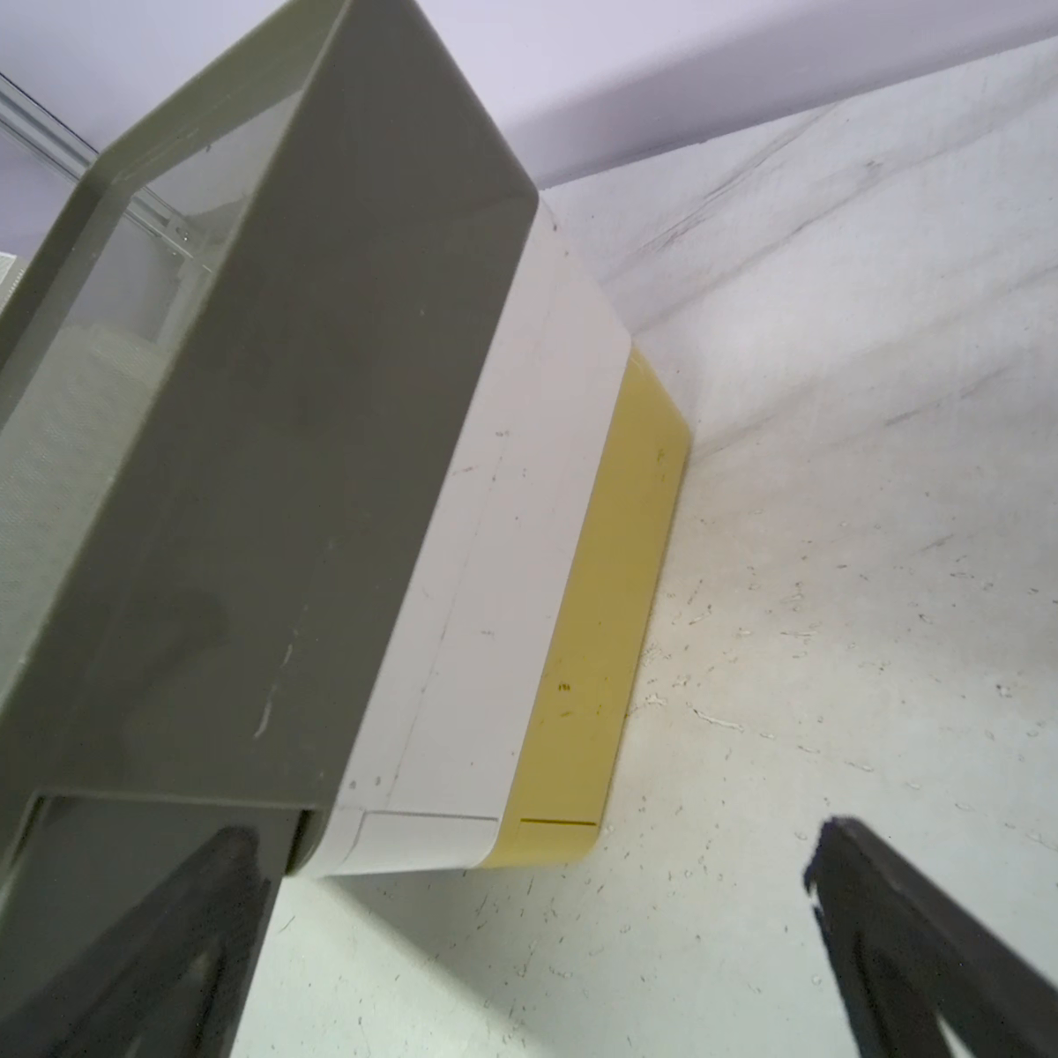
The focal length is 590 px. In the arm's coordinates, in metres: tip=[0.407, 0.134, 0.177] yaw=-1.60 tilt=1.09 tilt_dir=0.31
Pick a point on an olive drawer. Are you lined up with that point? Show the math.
Olive drawer: pixel (209, 457)
Going straight down, the gripper lands at: (771, 875)
Error right in the picture ≈ -0.044 m
Error up in the picture ≈ 0.060 m
Picture right, in the arm's axes = (cos(yaw), sin(yaw)) = (cos(-1.60), sin(-1.60)) = (-0.029, -1.000)
Picture up, in the arm's axes = (-sin(yaw), cos(yaw)) = (1.000, -0.029)
Move = error right × picture right + error up × picture up = -0.044 × (-0.029, -1.000) + 0.060 × (1.000, -0.029) = (0.061, 0.042) m
Goal = tip + move = (0.407, 0.134) + (0.061, 0.042) = (0.468, 0.176) m
Distance to move = √(0.061² + 0.042²) = 0.074 m
Lined up (within 0.02 m)? 0.074 ≥ 0.02, so no
